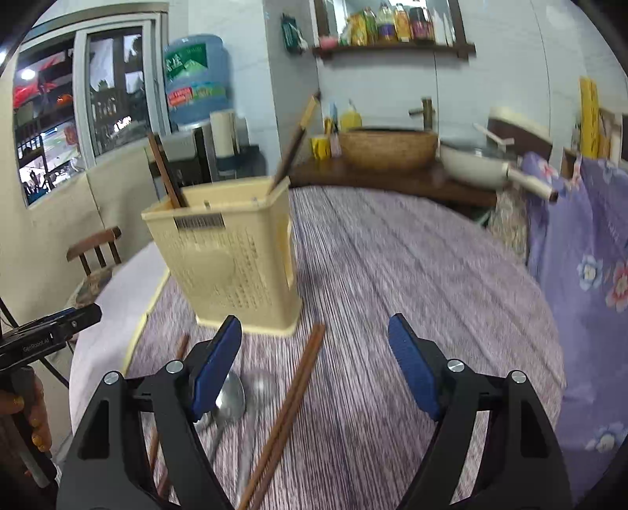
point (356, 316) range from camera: 0.270 meters.
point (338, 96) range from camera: 1.018 meters.
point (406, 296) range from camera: 0.285 meters.
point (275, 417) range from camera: 0.174 meters.
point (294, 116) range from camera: 0.923 meters.
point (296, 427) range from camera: 0.165 meters.
